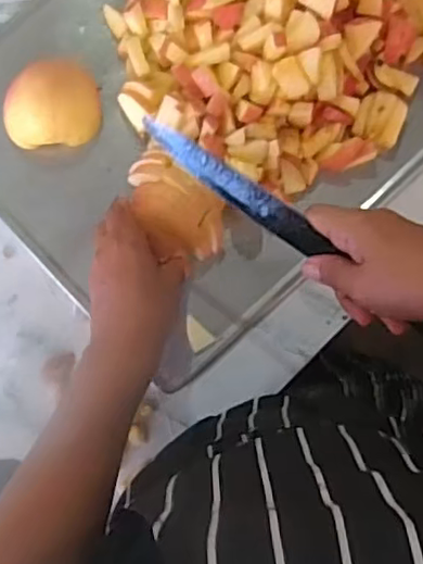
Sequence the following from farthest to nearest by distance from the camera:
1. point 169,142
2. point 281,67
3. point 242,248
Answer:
point 242,248
point 281,67
point 169,142

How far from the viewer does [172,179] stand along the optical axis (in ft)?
1.710

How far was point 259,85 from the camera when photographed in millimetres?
530

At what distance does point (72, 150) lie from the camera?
0.568 metres

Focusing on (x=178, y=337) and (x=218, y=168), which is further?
(x=178, y=337)

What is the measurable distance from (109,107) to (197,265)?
0.157 meters

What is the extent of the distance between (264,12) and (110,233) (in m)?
0.213

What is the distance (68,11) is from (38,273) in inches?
9.09

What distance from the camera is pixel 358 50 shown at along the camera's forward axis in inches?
21.43

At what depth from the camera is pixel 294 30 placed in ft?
1.708

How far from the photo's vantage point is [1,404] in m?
0.550

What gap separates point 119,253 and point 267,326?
0.501ft

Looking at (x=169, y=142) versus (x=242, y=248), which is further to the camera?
(x=242, y=248)

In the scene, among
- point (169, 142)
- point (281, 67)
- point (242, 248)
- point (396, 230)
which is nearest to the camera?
point (396, 230)

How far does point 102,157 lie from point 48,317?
145 mm

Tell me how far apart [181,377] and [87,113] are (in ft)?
0.777

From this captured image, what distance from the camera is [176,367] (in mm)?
558

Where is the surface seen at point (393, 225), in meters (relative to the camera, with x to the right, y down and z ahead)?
(0.113, -0.035, 0.427)

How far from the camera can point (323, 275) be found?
17.68 inches

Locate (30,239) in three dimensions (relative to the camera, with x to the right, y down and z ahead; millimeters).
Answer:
(-156, -36, 565)

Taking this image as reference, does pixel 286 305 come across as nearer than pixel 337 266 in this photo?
No

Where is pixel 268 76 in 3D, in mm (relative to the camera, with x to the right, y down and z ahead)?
(43, -159, 526)

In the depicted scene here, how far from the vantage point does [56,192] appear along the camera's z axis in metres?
0.567
